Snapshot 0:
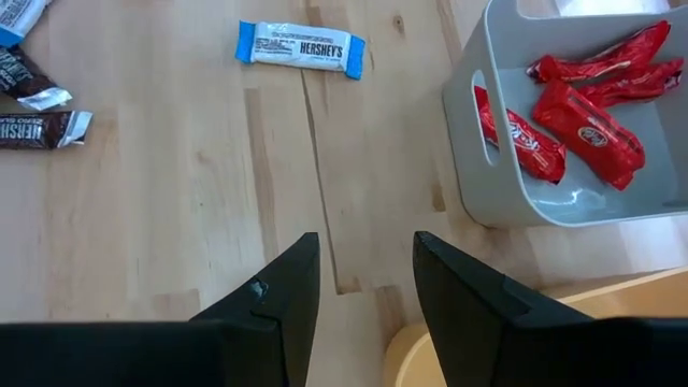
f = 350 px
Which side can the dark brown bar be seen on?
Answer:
Left.
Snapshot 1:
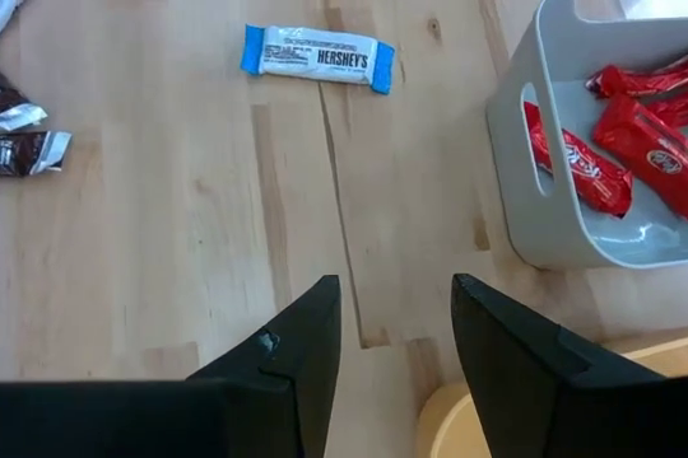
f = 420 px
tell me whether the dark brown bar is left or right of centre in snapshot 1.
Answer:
Left.
